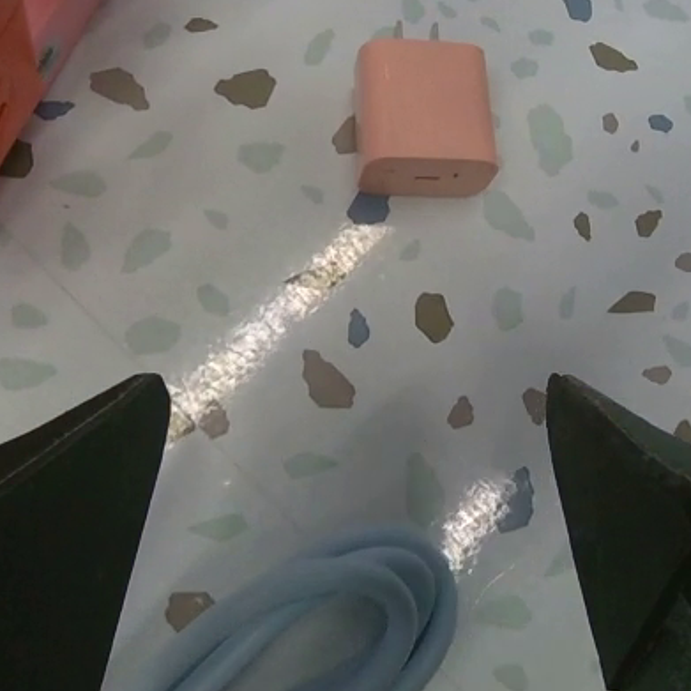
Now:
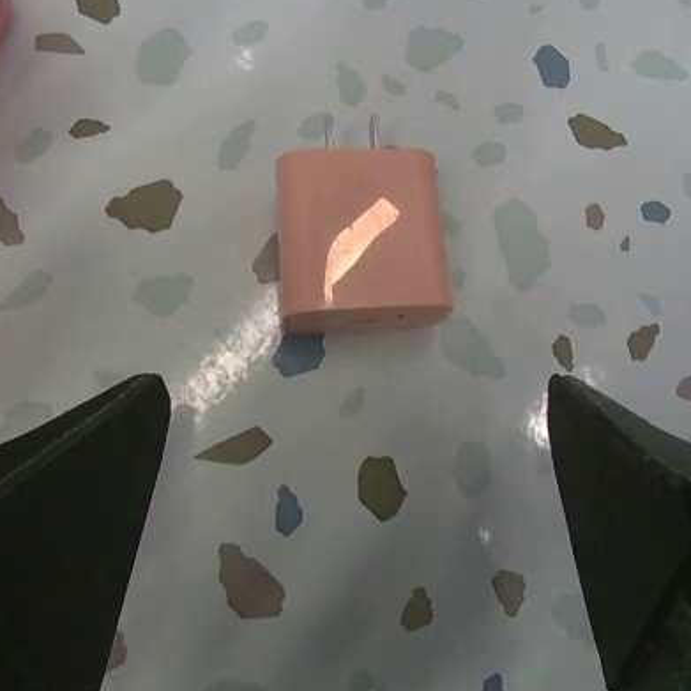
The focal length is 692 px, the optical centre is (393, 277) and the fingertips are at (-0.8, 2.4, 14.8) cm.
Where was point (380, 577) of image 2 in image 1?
[432, 385]
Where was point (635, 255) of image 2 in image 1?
[643, 155]
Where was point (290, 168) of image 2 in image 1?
[369, 54]
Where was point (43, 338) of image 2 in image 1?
[164, 182]
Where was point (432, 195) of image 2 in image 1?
[482, 81]
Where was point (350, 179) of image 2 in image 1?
[418, 63]
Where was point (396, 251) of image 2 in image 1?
[455, 118]
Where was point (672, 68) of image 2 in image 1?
[677, 12]
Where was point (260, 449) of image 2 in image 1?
[336, 280]
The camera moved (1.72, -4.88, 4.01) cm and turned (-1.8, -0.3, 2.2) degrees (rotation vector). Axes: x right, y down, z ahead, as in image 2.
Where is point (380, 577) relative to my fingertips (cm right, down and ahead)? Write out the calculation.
In image 1: (432, 385)
Lens distortion: small
Corrected for the turn = (432, 385) rotated by (1.8, 0.3, -2.2) degrees = (439, 361)
Parallax in y = 361 − 577 = -216 px
Pixels from centre = 361 − 277 = 84 px
Depth = (focal length × move down − pixels from centre × move ahead) ÷ parallax = (692 × (-4.88) − 84 × 4.01) ÷ (-216) = (-3376.96 − 336.84) ÷ (-216) = -3713.8 ÷ (-216) = 17.2 cm
Right of the camera = (x − centre x) × depth ÷ focal length = (380 − 393) × 17.2 ÷ 692 = -0.3 cm
Down from the camera = (y − centre y) × depth ÷ focal length = (577 − 277) × 17.2 ÷ 692 = 7.5 cm
From the fingertips = (right, down, depth) − fingertips = (-0.3, 7.5, 17.2) − (-0.8, 2.4, 14.8) = (0.5, 5.1, 2.4) cm
Would closing now pinch that exact spot? no
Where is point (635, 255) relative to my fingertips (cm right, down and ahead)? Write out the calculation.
In image 1: (643, 155)
Lens distortion: small
Corrected for the turn = (643, 155) rotated by (1.8, 0.3, -2.2) degrees = (643, 123)
Parallax in y = 123 − 255 = -132 px
Pixels from centre = 123 − 277 = -154 px
Depth = (focal length × move down − pixels from centre × move ahead) ÷ parallax = (692 × (-4.88) − (-154) × 4.01) ÷ (-132) = (-3376.96 − (-617.54)) ÷ (-132) = -2759.42 ÷ (-132) = 20.9 cm
Right of the camera = (x − centre x) × depth ÷ focal length = (635 − 393) × 20.9 ÷ 692 = 7.3 cm
Down from the camera = (y − centre y) × depth ÷ focal length = (255 − 277) × 20.9 ÷ 692 = -0.7 cm
From the fingertips = (right, down, depth) − fingertips = (7.3, -0.7, 20.9) − (-0.8, 2.4, 14.8) = (8.1, -3.1, 6.1) cm
Would closing now pinch that exact spot? no
